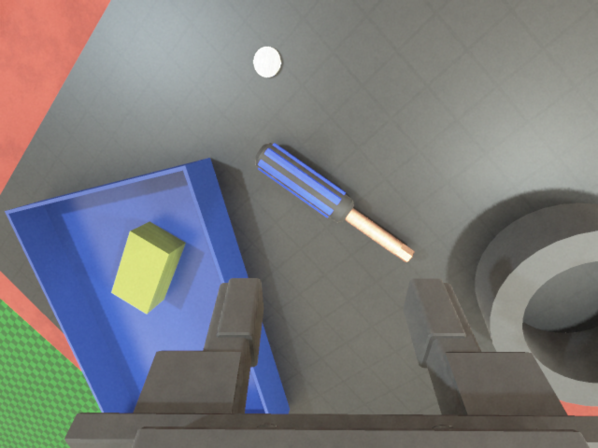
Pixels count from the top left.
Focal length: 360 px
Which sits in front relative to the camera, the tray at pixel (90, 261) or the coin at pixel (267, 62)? The coin
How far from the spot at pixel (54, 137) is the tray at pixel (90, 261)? Around 11 centimetres
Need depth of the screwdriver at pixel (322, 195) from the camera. Around 24 centimetres
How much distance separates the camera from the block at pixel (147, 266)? Around 29 centimetres
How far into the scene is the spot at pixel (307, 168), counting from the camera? Around 25 centimetres
